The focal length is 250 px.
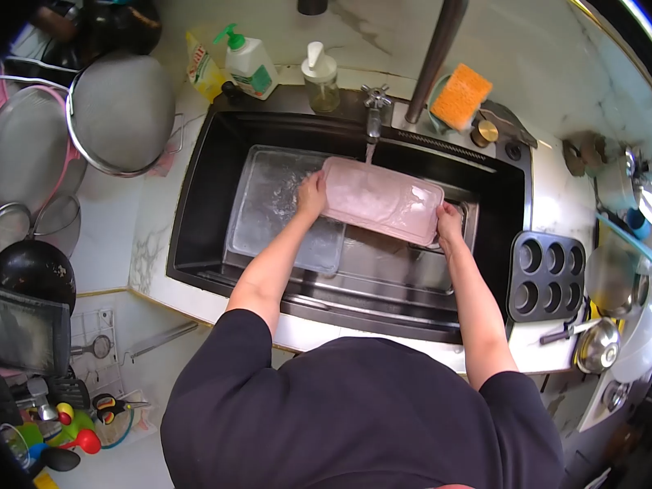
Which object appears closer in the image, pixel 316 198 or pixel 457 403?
pixel 457 403

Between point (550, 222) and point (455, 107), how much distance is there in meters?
0.347

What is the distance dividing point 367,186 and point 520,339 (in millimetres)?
503

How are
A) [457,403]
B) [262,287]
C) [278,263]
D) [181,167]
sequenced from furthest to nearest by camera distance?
1. [181,167]
2. [278,263]
3. [262,287]
4. [457,403]

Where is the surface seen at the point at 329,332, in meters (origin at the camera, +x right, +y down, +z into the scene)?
(0.005, 0.155, 0.420)

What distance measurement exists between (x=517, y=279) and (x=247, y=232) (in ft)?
2.134

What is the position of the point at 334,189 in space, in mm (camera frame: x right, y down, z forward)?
(19, -130, 581)

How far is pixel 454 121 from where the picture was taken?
13.74 inches

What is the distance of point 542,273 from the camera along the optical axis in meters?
0.362

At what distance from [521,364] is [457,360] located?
221 millimetres

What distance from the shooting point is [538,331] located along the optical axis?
1.261ft

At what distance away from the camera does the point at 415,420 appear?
0.164 m

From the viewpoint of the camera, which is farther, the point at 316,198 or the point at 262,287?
the point at 316,198

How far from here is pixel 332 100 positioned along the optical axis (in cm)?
44.8

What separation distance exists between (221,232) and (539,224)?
81.5 centimetres

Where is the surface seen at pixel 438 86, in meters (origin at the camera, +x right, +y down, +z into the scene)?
(0.194, -0.281, 0.343)

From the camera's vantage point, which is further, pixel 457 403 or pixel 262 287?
pixel 262 287

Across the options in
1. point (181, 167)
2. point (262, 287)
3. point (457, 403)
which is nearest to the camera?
point (457, 403)

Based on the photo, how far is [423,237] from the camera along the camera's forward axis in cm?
53.2

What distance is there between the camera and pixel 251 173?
670 mm

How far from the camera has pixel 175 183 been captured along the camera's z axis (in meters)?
0.480

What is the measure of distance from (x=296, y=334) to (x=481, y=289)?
34.1cm

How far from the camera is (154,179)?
49.0 cm
